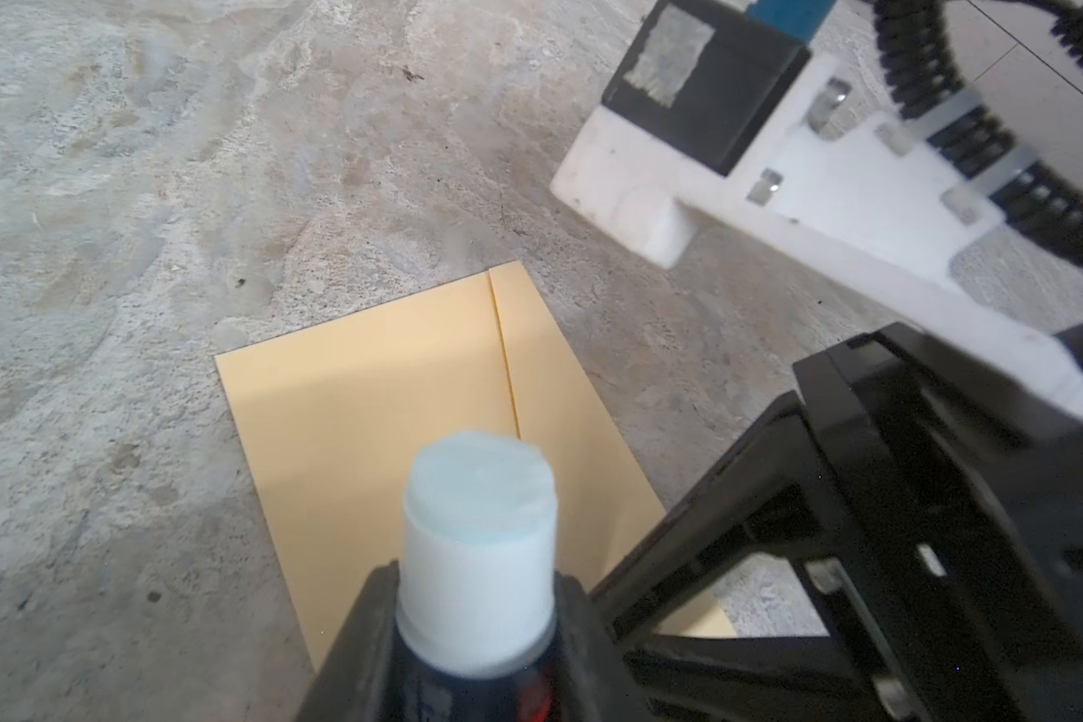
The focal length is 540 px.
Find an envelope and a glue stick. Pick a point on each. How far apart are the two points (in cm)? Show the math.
Envelope: at (459, 357), depth ≈ 18.1 cm
Glue stick: at (475, 591), depth ≈ 7.1 cm
Difference across the image ≈ 1.4 cm
Depth difference = 18.1 - 7.1 = 11.0 cm
Total distance = sqrt(difference across the image^2 + depth difference^2) = sqrt(1.4^2 + 11.0^2) = 11.1 cm
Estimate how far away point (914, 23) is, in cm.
9.4
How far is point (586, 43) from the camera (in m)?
0.324
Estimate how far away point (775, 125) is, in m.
0.100
